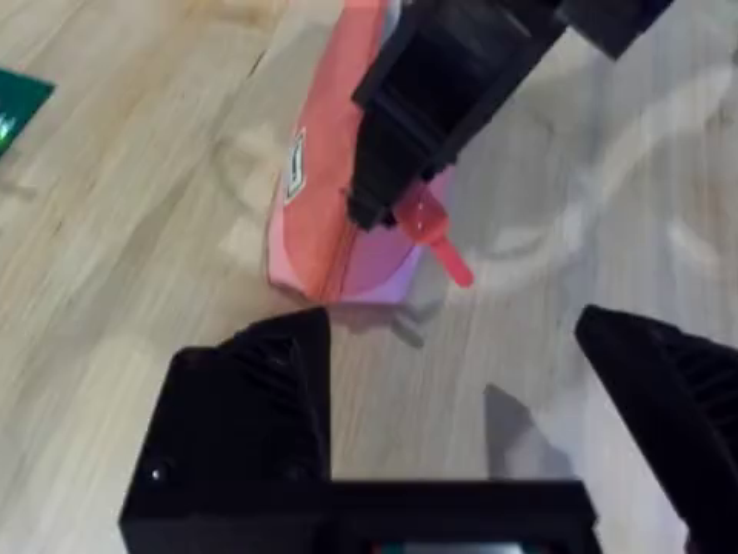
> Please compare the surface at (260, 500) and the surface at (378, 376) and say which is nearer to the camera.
The surface at (260, 500).
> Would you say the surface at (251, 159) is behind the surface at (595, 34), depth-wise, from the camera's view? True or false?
True.
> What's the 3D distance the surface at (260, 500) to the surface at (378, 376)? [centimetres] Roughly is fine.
Roughly 17 cm.
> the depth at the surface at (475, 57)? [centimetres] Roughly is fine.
Roughly 16 cm.
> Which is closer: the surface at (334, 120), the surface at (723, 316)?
The surface at (334, 120).
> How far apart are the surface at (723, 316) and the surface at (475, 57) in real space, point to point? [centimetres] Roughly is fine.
Roughly 28 cm.
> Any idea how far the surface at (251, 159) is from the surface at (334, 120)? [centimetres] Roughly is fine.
Roughly 10 cm.
